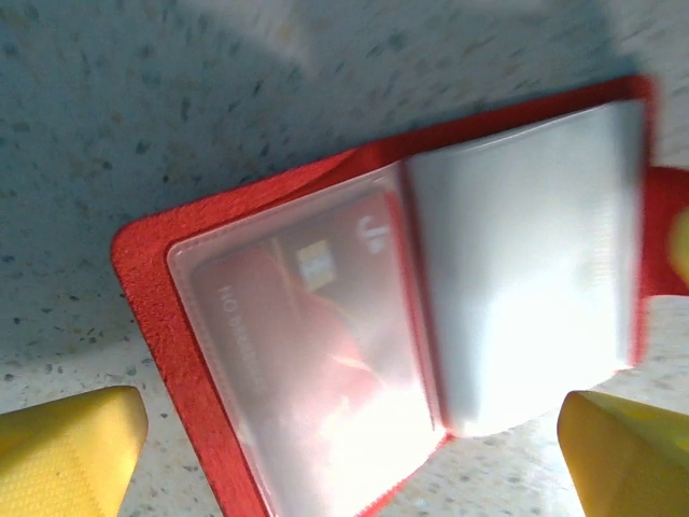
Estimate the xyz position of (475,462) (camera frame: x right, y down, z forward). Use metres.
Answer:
(0.050, 0.078, 0.159)

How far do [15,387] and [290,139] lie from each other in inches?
3.74

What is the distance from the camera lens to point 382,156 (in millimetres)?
107

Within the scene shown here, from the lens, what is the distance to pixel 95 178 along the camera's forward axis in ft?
0.318

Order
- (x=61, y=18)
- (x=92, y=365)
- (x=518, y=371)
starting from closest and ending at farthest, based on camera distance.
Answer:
(x=61, y=18) < (x=92, y=365) < (x=518, y=371)

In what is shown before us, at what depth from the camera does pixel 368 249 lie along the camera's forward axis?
0.106 metres

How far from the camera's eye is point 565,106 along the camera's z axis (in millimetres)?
121

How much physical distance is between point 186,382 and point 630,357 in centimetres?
15.4

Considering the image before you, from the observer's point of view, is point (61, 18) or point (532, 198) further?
point (532, 198)

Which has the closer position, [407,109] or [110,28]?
[110,28]

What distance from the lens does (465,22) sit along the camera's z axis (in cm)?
10.8

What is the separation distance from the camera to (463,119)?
115 mm

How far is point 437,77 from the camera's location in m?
0.111

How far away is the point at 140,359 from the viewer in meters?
0.113

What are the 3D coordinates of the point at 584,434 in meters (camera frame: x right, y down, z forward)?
(0.049, 0.036, 0.085)

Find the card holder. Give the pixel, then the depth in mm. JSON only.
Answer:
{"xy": [162, 324], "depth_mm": 82}

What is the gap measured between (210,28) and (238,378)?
0.079 metres

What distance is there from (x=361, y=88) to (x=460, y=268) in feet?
0.185
